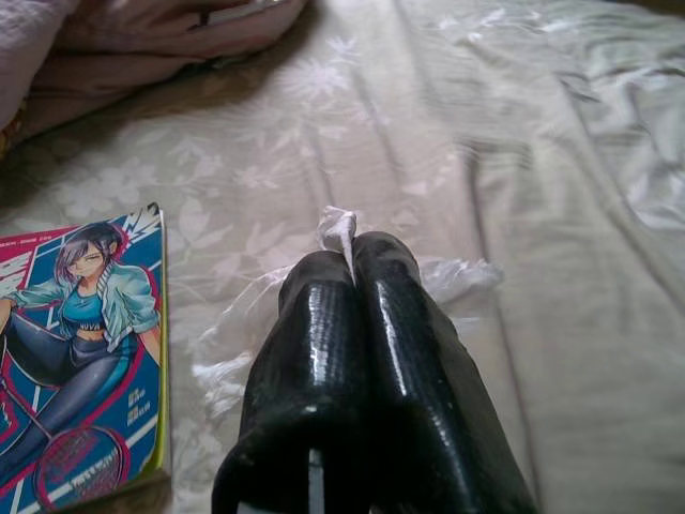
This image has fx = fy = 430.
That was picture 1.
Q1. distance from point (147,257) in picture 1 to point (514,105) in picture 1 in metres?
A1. 0.396 meters

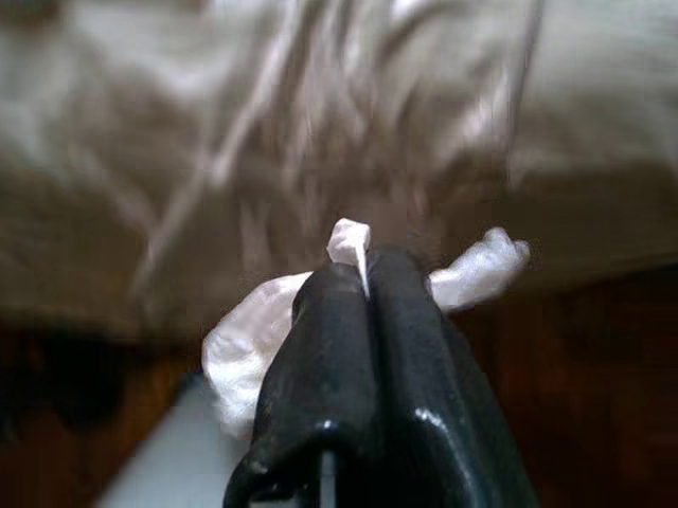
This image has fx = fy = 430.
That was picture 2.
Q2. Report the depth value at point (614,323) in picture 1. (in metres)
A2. 0.288 meters

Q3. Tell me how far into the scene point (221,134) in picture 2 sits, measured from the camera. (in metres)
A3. 0.251 meters

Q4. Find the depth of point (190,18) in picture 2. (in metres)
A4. 0.235 meters

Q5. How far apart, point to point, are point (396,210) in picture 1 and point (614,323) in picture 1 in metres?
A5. 0.174 meters

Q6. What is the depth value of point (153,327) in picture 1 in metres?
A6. 0.261 meters

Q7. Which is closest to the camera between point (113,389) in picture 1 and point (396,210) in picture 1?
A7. point (113,389) in picture 1

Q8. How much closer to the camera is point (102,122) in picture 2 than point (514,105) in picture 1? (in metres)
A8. 0.223 meters

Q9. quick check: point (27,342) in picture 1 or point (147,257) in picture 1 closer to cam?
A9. point (27,342) in picture 1

